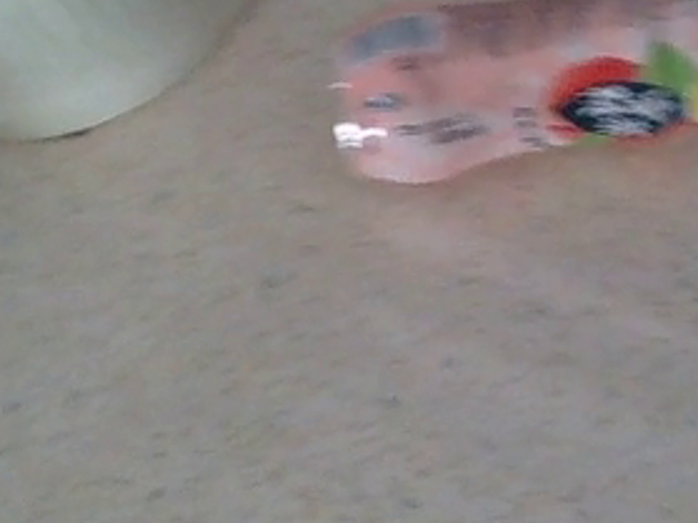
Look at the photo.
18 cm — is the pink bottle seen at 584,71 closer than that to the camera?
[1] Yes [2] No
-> [2]
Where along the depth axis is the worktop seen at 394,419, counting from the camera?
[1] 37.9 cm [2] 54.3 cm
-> [1]
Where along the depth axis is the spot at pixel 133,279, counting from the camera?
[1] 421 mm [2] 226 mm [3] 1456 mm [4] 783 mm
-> [1]
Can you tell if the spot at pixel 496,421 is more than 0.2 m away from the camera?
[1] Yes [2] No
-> [1]
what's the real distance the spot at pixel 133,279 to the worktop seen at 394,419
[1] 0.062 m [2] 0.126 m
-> [2]
